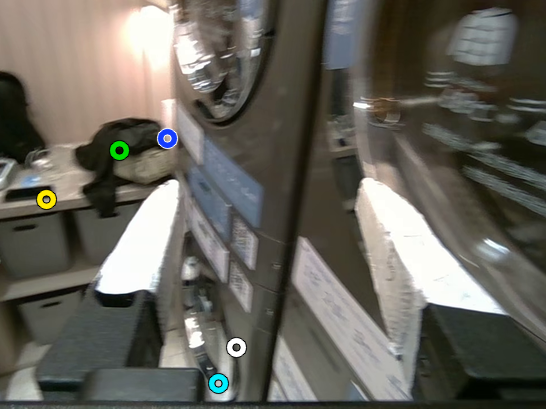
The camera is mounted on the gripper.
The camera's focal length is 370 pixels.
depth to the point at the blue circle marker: 4.2 ft.
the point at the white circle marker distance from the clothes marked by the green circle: 2.5 ft.
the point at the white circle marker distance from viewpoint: 3.2 ft.
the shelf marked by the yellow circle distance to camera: 3.8 ft.
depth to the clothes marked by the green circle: 4.1 ft.
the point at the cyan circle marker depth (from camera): 3.5 ft.
